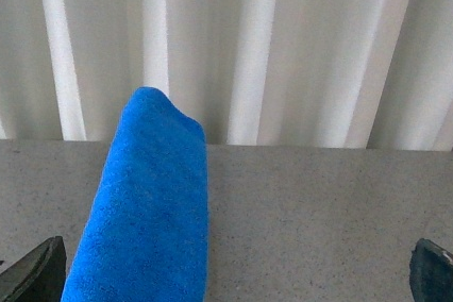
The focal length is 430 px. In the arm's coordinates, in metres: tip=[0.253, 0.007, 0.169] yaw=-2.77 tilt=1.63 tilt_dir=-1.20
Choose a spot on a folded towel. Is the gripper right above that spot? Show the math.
Folded towel: at (144, 256)
Spot straight below the gripper: below the image
Error right in the image ≈ -0.042 m
Error up in the image ≈ 0.174 m
Image right, in the arm's axes = (cos(yaw), sin(yaw)) = (cos(-2.77), sin(-2.77)) = (-0.932, -0.363)
Image up, in the arm's axes = (-sin(yaw), cos(yaw)) = (0.363, -0.932)
Move = error right × image right + error up × image up = -0.042 × (-0.932, -0.363) + 0.174 × (0.363, -0.932) = (0.102, -0.147) m
Target = tip + move = (0.253, 0.007) + (0.102, -0.147) = (0.355, -0.140) m
Distance to move = √(0.102² + (-0.147)²) = 0.179 m
Lined up (within 0.02 m)? 0.179 ≥ 0.02, so no
